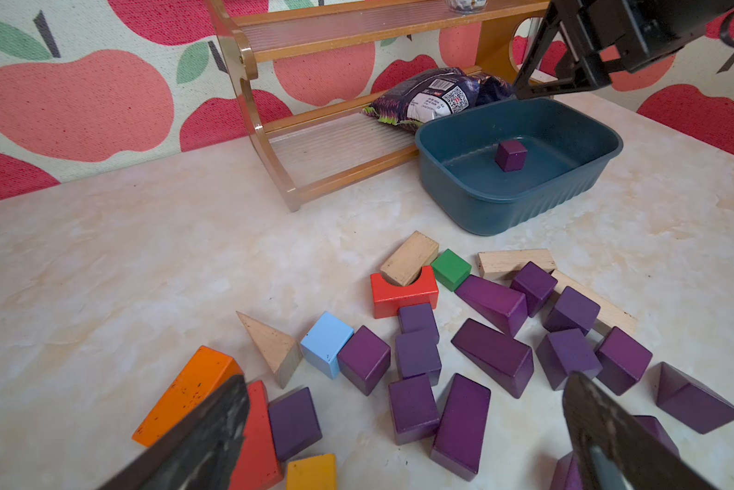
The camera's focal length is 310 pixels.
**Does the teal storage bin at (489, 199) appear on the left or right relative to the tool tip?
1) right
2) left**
1

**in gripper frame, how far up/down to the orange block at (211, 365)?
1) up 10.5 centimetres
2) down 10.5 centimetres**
2

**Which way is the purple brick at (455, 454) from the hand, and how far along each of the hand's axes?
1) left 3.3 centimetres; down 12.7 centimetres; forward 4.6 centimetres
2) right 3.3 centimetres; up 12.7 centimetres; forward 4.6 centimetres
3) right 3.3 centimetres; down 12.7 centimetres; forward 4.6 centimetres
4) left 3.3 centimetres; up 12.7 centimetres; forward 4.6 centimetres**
3

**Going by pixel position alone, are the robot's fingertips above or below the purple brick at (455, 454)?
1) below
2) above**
2

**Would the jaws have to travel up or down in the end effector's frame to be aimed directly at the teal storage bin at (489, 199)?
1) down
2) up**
1

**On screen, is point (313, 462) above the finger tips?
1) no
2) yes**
1

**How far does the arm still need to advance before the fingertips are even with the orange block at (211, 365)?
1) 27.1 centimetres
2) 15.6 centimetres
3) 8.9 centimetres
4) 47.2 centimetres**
3

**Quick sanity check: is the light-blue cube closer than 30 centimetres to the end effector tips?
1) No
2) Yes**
2

